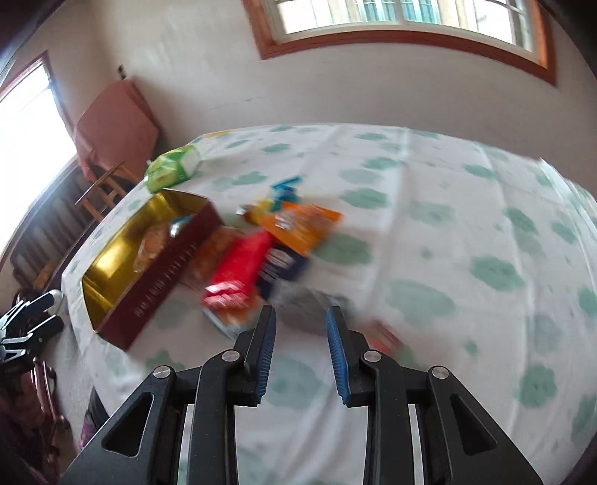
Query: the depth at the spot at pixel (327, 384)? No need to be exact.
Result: Approximately 16 cm.
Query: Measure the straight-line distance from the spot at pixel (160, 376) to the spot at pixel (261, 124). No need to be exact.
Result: Approximately 156 cm.
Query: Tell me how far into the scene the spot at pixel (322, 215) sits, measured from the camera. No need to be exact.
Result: Approximately 25 cm.
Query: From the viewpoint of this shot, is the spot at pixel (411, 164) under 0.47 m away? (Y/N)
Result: Y.
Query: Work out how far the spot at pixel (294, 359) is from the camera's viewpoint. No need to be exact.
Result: Approximately 18 cm.
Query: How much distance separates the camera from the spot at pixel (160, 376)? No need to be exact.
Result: Approximately 6 cm.
